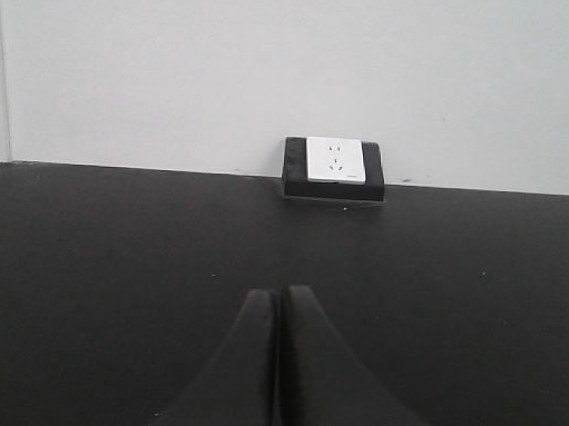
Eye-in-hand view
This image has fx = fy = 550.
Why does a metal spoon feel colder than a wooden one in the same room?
Metal conducts heat away from your hand faster than wood does.
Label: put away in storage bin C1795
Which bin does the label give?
Bin C1795
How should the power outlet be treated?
Keep it dry; don't poke the holes.
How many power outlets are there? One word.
One
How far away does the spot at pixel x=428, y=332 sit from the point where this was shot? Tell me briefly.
It's 49.6 cm away.
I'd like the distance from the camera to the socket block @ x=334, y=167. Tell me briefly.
Roughly 81.0 cm.
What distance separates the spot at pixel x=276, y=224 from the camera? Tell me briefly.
Roughly 70.0 cm.
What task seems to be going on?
No clear task is visible; the gripper is just facing a mostly empty dark surface.
